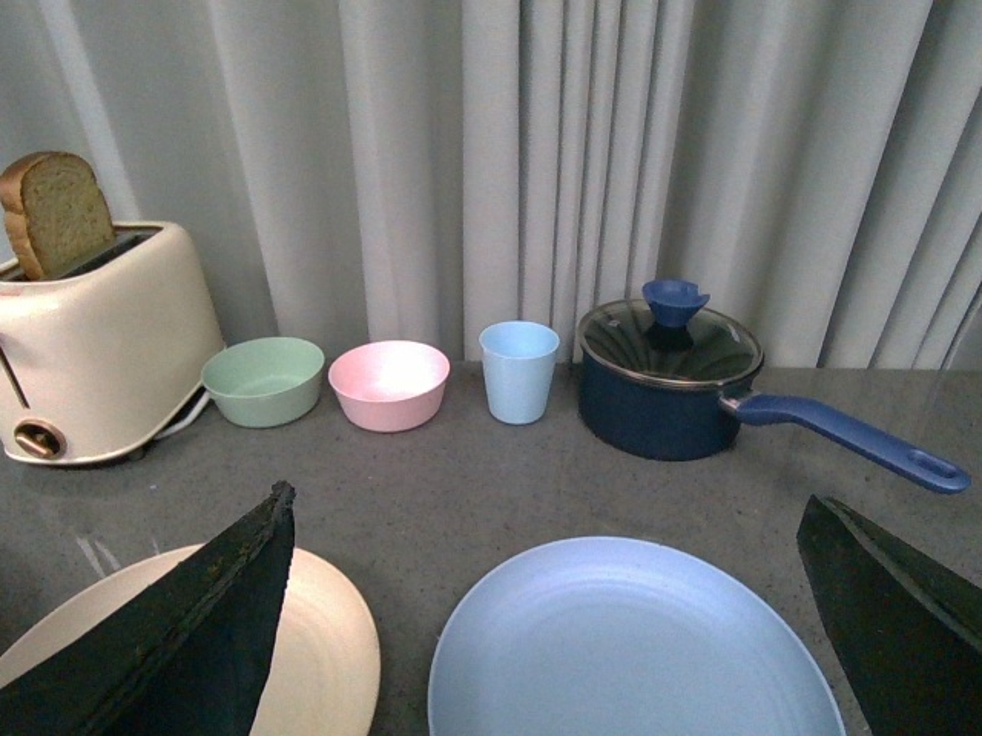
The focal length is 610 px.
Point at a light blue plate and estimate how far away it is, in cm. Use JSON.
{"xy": [637, 652], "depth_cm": 38.2}
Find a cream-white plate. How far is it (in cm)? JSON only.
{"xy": [315, 646], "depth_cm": 37.5}
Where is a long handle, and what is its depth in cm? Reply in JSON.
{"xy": [852, 434], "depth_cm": 44.2}
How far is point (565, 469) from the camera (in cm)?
54.9
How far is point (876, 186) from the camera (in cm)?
61.8
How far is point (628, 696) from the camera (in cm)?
35.7
